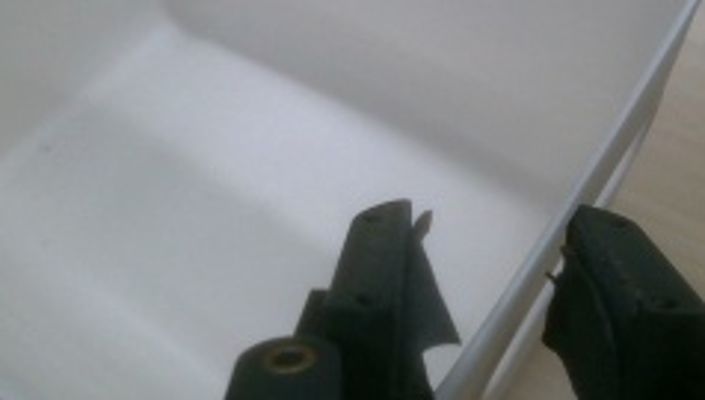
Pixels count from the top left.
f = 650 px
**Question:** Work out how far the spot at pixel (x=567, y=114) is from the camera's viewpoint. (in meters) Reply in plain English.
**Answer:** Close to 0.240 m.

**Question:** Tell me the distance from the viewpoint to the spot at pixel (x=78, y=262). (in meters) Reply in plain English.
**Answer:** It's 0.275 m away.

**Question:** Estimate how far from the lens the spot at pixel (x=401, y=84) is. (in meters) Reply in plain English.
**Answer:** The spot at pixel (x=401, y=84) sits about 0.283 m away.

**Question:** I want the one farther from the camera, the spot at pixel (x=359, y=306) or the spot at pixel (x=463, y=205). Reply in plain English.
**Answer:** It's the spot at pixel (x=463, y=205).

